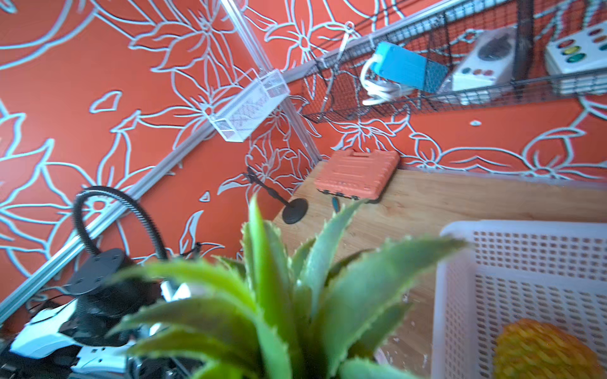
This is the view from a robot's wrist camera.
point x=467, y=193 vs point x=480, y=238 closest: point x=480, y=238
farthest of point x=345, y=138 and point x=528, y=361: point x=345, y=138
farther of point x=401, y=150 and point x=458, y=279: point x=401, y=150
